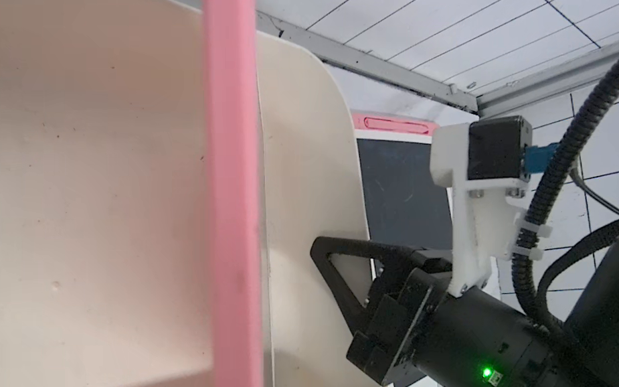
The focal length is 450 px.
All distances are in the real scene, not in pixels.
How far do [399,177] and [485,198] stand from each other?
0.746ft

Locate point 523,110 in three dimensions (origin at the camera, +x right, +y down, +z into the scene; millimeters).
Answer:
(293, -104, 719)

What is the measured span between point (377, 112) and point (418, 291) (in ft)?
0.877

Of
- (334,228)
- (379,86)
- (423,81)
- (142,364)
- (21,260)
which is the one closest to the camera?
(21,260)

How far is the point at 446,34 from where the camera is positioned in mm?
531

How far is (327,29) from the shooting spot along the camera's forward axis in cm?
46.5

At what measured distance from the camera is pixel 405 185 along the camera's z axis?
0.500 m

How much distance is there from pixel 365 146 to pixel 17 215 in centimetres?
32.4

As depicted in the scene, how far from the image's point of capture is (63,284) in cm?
21.7

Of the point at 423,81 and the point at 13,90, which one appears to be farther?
the point at 423,81

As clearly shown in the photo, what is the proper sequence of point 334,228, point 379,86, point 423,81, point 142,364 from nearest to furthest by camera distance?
point 142,364
point 334,228
point 379,86
point 423,81

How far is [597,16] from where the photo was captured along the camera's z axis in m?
0.554

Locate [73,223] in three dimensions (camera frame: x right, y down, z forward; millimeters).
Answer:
(-129, 15, 229)

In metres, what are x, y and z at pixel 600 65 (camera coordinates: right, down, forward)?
(0.345, -0.139, 0.642)

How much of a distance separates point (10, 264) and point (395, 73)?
45.9 centimetres

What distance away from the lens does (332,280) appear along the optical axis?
0.999ft

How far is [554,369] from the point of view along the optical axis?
0.758ft

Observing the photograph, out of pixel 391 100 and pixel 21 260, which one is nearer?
pixel 21 260

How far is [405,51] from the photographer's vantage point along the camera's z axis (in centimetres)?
54.6

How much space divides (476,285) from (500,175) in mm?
60

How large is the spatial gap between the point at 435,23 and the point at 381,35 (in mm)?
52

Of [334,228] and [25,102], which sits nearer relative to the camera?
[25,102]

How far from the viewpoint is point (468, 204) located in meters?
0.263
